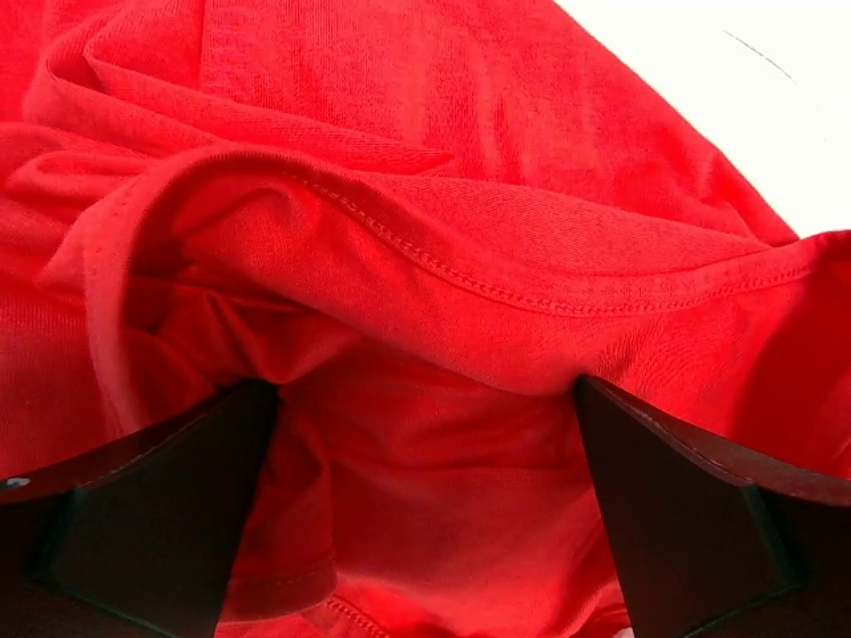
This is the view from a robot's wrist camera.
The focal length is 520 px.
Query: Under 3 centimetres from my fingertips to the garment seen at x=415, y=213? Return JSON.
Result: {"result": false}
